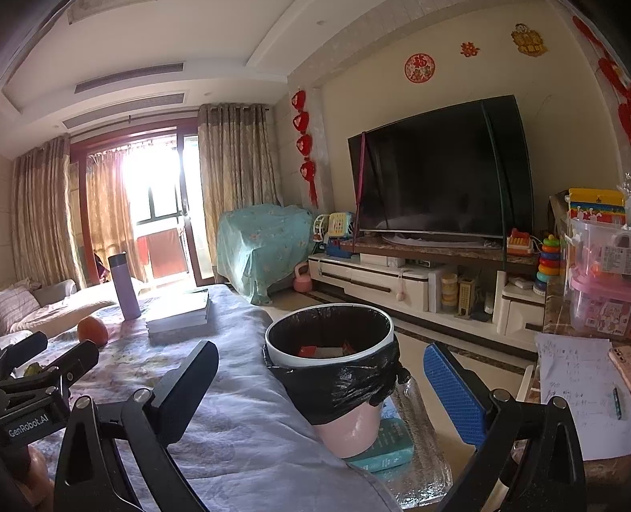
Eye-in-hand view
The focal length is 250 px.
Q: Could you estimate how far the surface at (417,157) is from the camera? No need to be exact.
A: 127 centimeters.
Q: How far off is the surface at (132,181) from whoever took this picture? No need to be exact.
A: 287 centimeters.
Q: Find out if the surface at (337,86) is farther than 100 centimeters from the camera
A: Yes.
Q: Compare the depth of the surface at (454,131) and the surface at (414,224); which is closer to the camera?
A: The surface at (454,131).
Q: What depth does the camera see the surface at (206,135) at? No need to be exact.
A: 235 centimeters.
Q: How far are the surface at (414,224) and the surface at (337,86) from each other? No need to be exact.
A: 141 centimeters.
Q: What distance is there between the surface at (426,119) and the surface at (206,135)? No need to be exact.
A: 226 centimeters.
